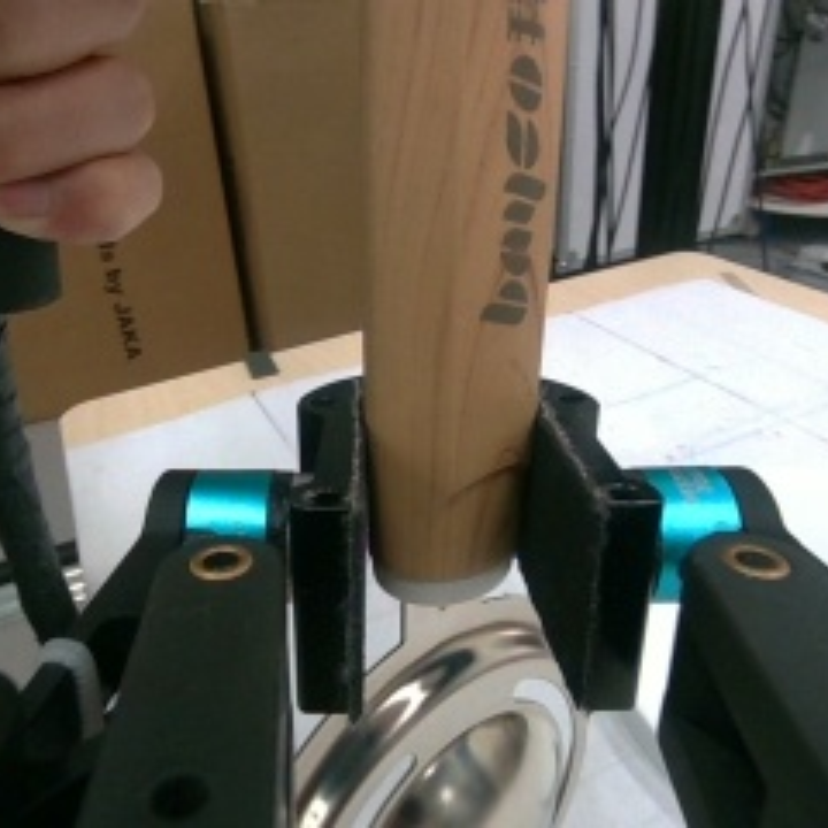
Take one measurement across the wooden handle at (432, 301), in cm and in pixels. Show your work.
True size ≈ 2.1 cm
Edges: (370, 301), (543, 301)
Size in pixels = 543 − 370 = 173 px
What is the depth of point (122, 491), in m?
0.410
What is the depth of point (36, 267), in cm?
15.9
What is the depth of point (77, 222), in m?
0.147
